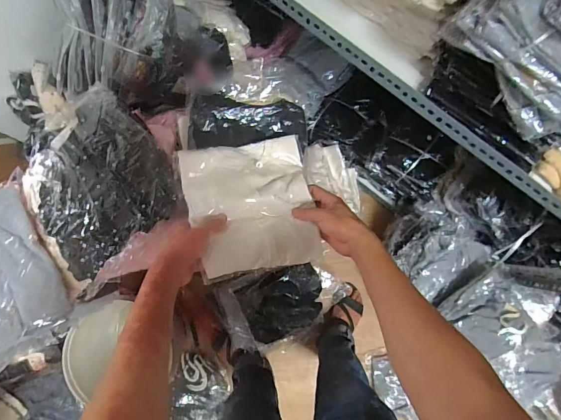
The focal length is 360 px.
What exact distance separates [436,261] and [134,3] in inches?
38.75

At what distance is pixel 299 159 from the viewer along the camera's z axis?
0.655 m

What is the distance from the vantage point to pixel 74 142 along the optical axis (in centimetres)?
58.8

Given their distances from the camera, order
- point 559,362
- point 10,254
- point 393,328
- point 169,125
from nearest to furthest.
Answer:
point 393,328
point 10,254
point 169,125
point 559,362

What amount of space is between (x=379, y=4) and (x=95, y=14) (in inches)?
20.53

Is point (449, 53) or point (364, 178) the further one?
point (364, 178)

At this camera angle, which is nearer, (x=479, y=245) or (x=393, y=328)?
(x=393, y=328)

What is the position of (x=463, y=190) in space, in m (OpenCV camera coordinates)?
(0.457, -0.049, 0.963)

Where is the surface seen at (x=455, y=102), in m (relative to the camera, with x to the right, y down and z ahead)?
(0.301, -0.188, 0.662)

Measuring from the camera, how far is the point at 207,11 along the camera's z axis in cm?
96.8

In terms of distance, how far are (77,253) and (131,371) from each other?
10.57 inches

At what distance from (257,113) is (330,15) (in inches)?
9.61

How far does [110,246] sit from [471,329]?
0.923 metres

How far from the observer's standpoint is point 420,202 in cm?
113.8

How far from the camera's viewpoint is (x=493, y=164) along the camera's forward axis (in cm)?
67.5

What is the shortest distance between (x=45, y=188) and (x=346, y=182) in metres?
0.902

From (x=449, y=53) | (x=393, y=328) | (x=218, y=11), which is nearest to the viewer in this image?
(x=393, y=328)

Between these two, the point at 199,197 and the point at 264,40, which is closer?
the point at 199,197

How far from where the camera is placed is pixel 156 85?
75.8 centimetres

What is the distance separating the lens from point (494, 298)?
1005 millimetres

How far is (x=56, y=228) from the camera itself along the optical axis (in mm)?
550

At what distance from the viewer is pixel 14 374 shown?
39.06 inches

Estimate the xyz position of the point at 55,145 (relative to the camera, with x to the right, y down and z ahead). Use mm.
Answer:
(-387, -111, 587)
